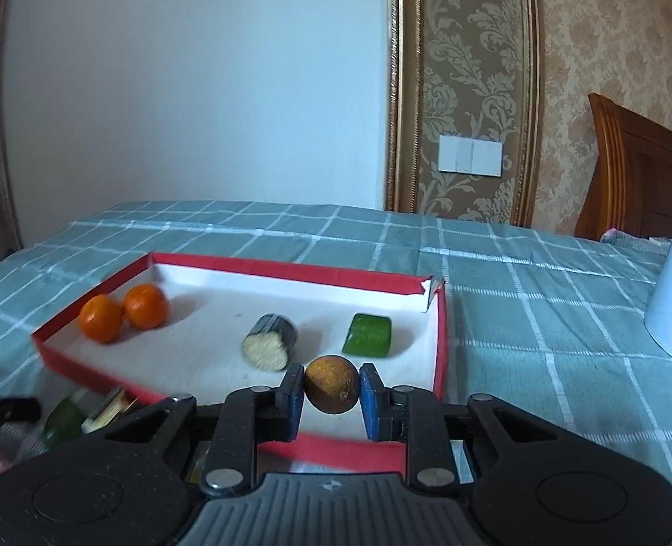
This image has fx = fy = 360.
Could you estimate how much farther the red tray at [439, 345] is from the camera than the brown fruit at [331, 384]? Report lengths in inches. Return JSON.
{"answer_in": 4.7}
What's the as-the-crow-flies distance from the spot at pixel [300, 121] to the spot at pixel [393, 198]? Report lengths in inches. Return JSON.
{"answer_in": 11.8}
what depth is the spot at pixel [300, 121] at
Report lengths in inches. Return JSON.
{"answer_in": 33.3}
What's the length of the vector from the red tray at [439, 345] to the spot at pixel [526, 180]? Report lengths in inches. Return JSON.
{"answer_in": 31.4}
